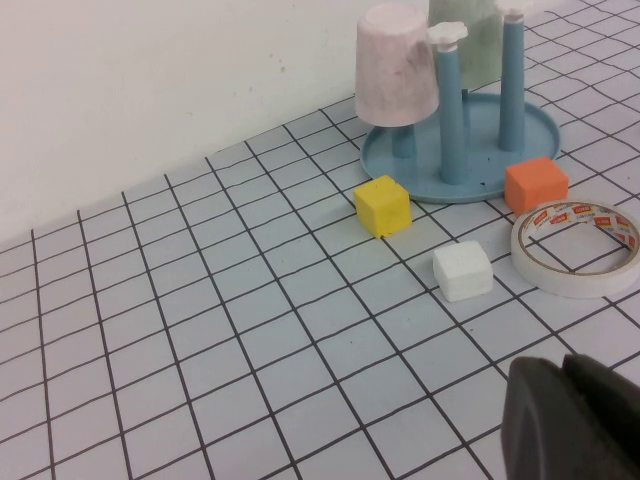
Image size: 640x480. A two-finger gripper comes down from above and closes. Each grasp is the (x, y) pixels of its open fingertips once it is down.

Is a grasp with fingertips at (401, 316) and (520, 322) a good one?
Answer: No

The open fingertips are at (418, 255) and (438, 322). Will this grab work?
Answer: No

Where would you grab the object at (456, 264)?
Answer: [[424, 289], [499, 269]]

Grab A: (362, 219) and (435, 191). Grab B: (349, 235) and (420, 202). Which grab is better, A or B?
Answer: B

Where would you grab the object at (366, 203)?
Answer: [[355, 230], [411, 204]]

